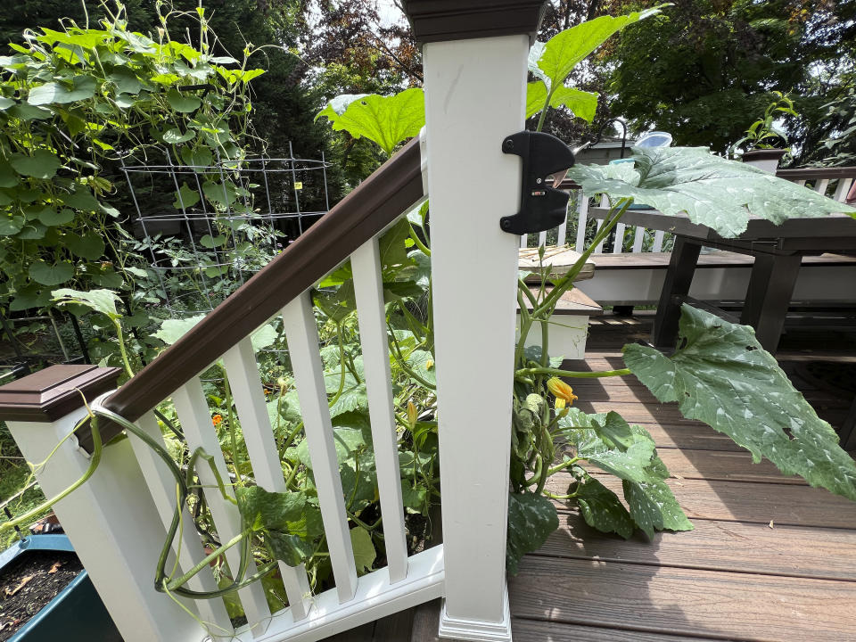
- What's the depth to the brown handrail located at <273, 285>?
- 85.0 cm
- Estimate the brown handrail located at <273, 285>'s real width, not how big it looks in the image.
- 7.6 cm
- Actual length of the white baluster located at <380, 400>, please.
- 71.6 cm
